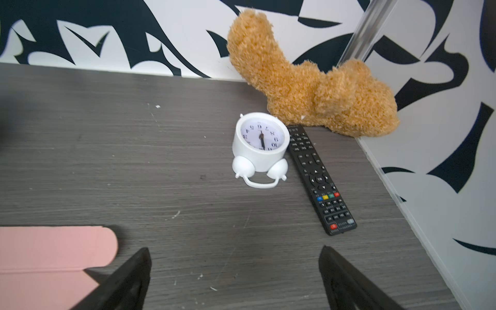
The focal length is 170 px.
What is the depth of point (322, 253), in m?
0.095
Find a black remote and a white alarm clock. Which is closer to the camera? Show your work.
Black remote: pixel (331, 208), depth ≈ 24.1 cm
White alarm clock: pixel (260, 142), depth ≈ 28.2 cm
Comparison: 24.1 < 28.2
Answer: black remote
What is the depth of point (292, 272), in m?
0.200
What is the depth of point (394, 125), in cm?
28.8
